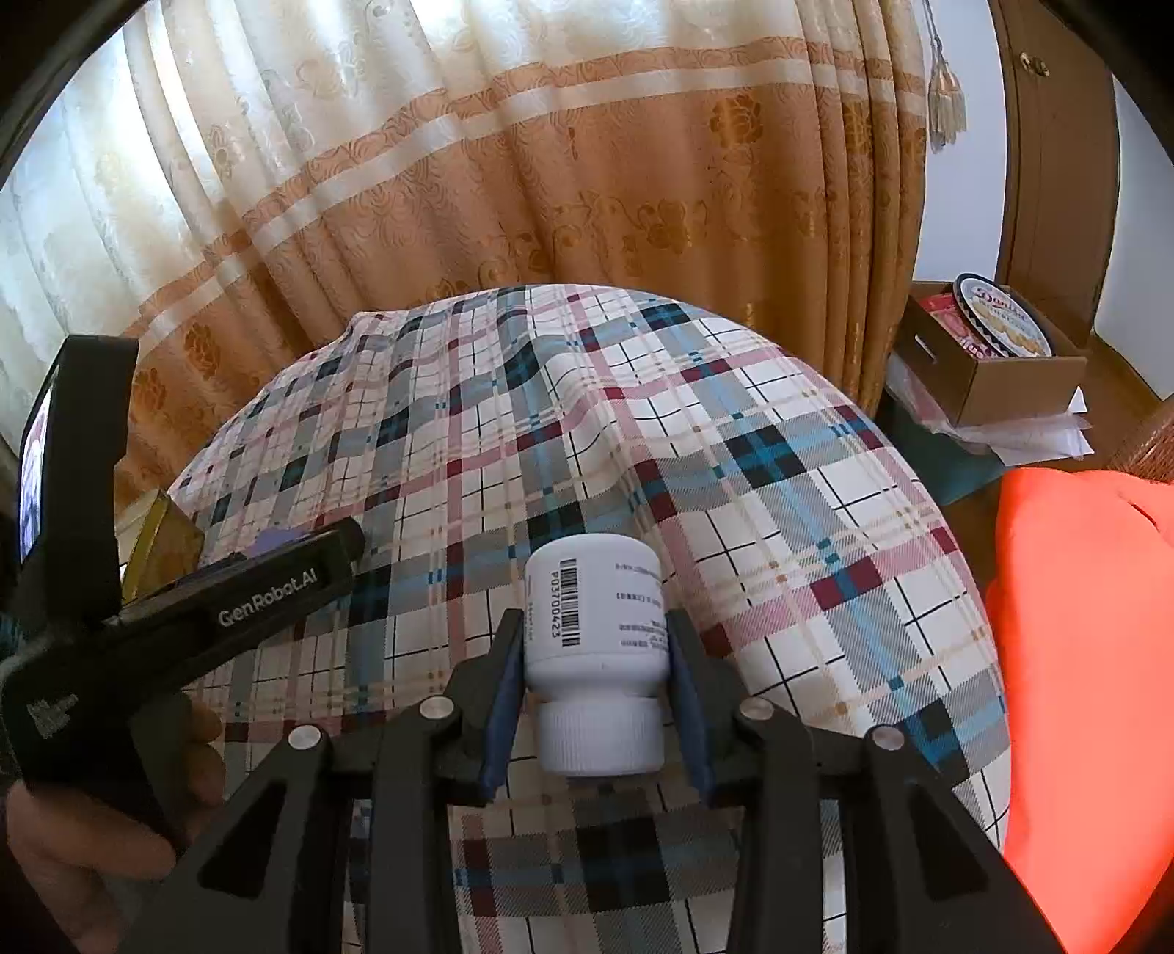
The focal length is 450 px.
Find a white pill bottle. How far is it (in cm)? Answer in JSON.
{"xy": [596, 641], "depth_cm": 9.3}
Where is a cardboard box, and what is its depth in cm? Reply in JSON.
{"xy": [955, 376], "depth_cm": 52.5}
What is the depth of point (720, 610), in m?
0.118
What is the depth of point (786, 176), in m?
0.420
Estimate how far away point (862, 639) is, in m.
0.101
